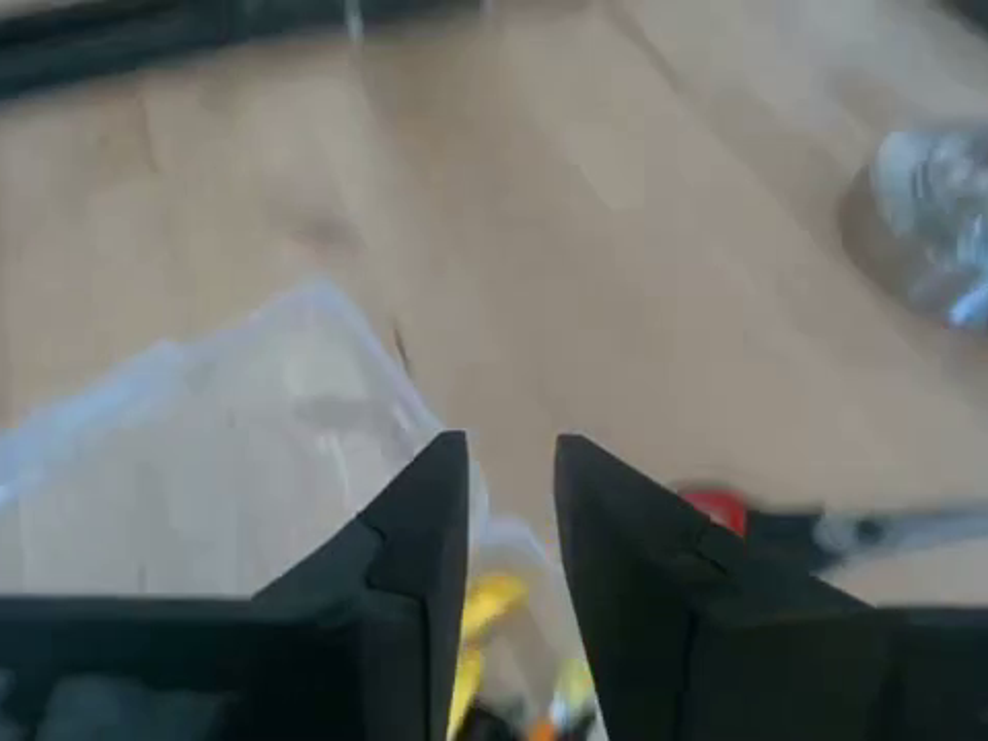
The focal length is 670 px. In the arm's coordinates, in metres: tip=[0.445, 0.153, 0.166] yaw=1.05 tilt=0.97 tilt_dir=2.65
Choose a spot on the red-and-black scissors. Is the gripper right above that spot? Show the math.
Red-and-black scissors: at (820, 538)
Where the gripper would land: (496, 678)
Offset right in the picture ≈ 0.132 m
Offset up in the picture ≈ 0.051 m
Picture right, in the arm's axes = (cos(yaw), sin(yaw)) = (cos(1.05), sin(1.05)) = (0.498, 0.867)
Picture up, in the arm's axes = (-sin(yaw), cos(yaw)) = (-0.867, 0.498)
Move = offset right * picture right + offset up * picture up = 0.132 * (0.498, 0.867) + 0.051 * (-0.867, 0.498) = (0.022, 0.140) m
New position = tip + move = (0.445, 0.153) + (0.022, 0.140) = (0.467, 0.293) m
Length of the move = sqrt(0.022^2 + 0.140^2) = 0.142 m
Lined up (within 0.02 m)? 0.142 >= 0.02, so no
